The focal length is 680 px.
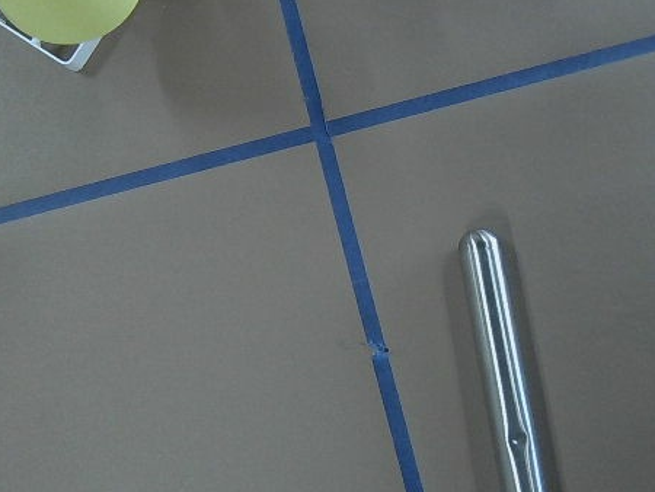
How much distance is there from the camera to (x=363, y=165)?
16.01 inches

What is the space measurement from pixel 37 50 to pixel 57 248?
0.123m

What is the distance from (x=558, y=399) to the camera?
0.391 m

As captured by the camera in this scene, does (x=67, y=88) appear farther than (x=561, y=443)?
Yes

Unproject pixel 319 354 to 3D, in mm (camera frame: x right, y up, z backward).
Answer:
(-5, -64, -403)

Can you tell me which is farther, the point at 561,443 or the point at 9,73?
the point at 9,73

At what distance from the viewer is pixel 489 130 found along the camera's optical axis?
402 mm

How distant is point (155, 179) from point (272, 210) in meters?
0.074

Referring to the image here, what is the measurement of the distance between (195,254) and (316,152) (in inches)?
3.75

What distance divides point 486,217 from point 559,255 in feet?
0.158

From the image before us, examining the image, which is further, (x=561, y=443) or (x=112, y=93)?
(x=112, y=93)

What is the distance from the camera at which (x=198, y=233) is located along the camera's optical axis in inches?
16.23

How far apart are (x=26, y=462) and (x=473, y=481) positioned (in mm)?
266

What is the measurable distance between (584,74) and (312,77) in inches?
6.44

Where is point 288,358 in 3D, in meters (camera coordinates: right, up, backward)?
(-0.023, -0.067, -0.405)

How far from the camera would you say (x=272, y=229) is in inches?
16.10

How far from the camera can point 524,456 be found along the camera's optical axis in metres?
0.374

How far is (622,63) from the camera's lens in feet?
1.304

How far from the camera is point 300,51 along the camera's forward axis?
0.412 meters

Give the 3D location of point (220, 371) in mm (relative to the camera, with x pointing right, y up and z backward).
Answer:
(-64, -75, -407)

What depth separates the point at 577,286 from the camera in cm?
39.4
